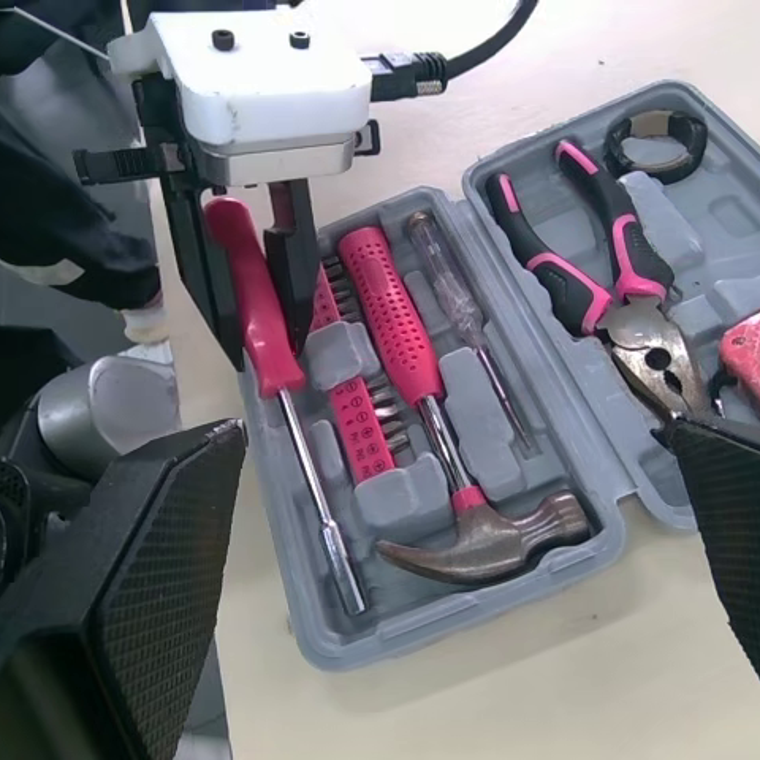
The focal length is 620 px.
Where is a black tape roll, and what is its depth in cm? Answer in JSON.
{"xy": [676, 125], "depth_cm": 28.8}
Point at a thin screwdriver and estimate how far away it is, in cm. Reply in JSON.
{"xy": [455, 300], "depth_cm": 26.4}
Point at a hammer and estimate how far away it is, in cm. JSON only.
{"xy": [494, 547], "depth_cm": 21.0}
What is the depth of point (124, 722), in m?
0.061
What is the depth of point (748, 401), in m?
0.219
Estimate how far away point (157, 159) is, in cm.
19.4
